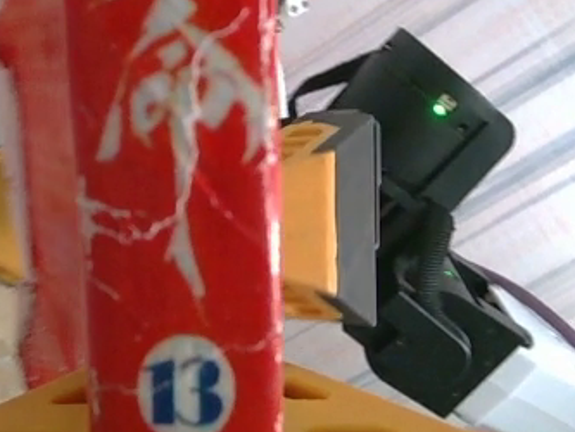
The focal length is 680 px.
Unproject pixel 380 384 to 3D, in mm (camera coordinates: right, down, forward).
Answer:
(99, 183, 790)

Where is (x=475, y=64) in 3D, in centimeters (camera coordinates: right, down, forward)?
(19.4, -15.9, 72.6)

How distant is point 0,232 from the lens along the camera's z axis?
0.21 m

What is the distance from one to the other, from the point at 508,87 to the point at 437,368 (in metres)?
0.48

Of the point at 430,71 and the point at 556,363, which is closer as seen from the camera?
the point at 430,71

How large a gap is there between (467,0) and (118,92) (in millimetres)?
731

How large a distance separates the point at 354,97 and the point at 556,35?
0.50m

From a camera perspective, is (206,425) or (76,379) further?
(76,379)

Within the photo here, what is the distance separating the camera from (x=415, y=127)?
0.29m

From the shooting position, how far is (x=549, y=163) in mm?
740

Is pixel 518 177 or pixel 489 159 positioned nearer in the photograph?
pixel 489 159

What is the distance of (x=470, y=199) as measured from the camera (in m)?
0.75

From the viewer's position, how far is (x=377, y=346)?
0.32m

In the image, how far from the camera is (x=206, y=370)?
50 millimetres

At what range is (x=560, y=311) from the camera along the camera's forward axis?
76.7 centimetres

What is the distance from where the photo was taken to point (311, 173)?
165 mm

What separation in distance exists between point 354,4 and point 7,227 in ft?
1.91
